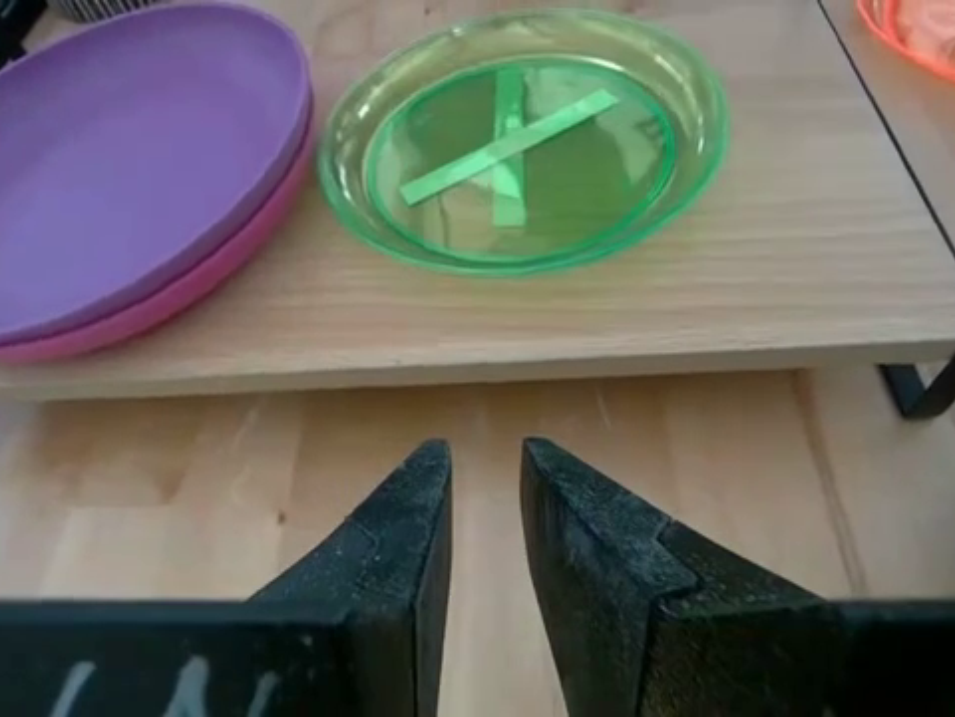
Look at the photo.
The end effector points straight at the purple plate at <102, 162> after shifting 16.3 cm left and 4.2 cm up.
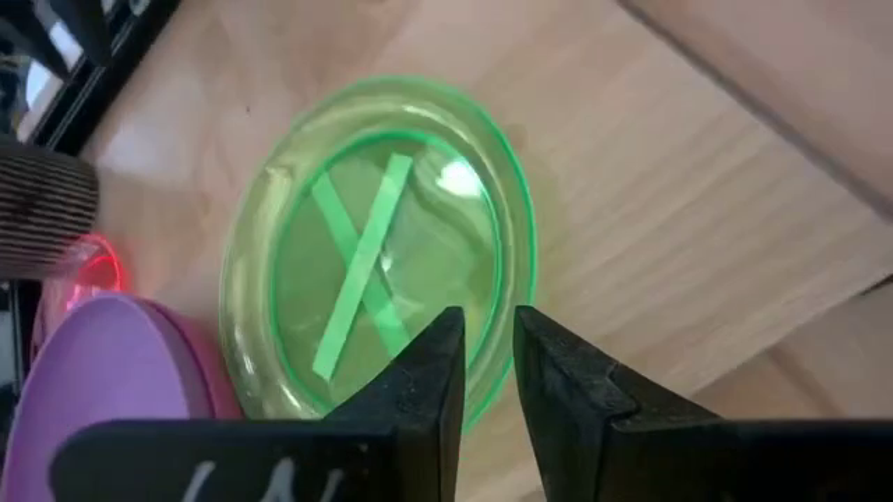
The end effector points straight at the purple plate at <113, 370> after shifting 19.9 cm left and 9.0 cm down.
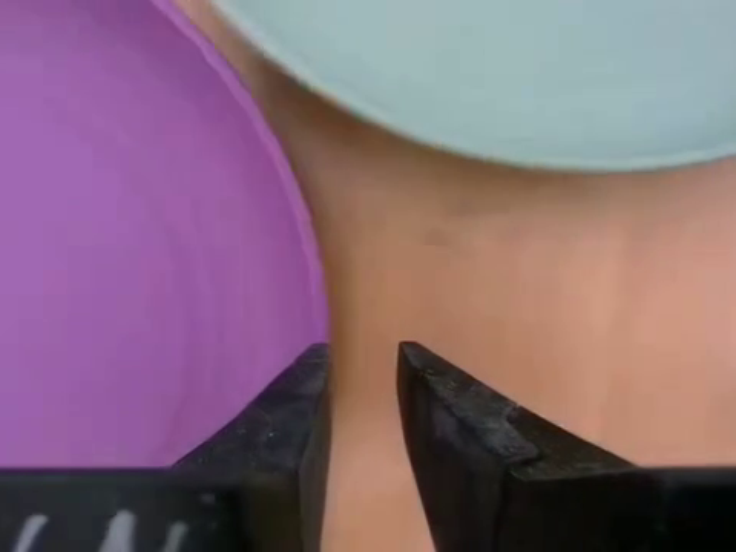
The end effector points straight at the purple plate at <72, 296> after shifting 7.6 cm left and 0.6 cm up.
